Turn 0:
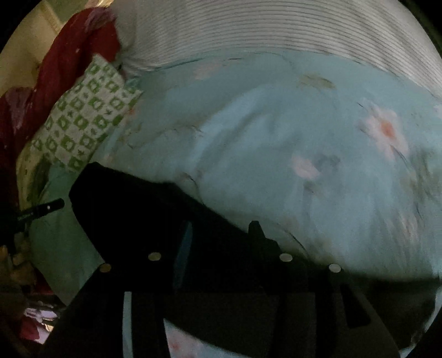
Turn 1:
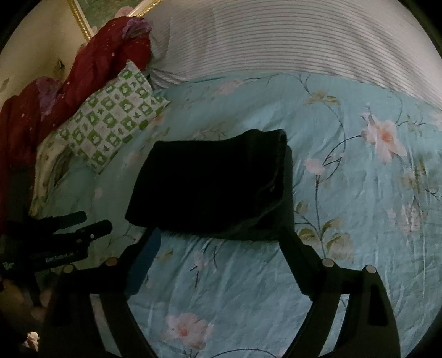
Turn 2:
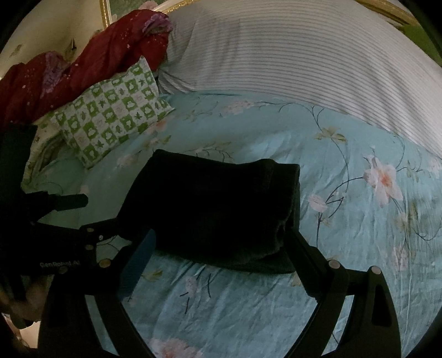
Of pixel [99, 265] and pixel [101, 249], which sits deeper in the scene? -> Pixel [101, 249]
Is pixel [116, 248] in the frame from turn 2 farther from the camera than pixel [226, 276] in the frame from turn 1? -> Yes
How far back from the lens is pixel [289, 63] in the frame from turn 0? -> 22.3 centimeters
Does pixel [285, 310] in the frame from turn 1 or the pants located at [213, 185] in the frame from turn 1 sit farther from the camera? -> The pants located at [213, 185] in the frame from turn 1
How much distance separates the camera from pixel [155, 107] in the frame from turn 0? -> 34.1 centimeters
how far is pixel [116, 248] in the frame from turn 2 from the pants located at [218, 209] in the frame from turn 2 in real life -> 17.0 centimeters
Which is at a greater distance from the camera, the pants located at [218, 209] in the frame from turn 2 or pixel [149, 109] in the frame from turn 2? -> Pixel [149, 109] in the frame from turn 2
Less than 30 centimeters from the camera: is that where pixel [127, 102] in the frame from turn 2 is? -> No
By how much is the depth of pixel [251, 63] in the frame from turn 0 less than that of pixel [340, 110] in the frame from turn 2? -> 4.0 centimeters
